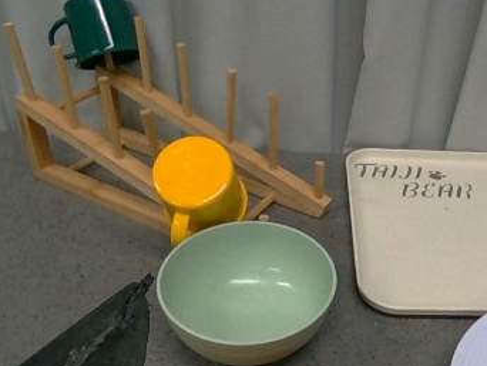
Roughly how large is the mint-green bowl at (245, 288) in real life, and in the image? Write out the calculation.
Actual size ≈ 13.3 cm
Edge pixels: (157, 293), (333, 293)
Apparent size = 333 − 157 = 176 px
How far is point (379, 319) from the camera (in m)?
0.49
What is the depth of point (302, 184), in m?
0.61
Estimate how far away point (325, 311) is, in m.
0.42
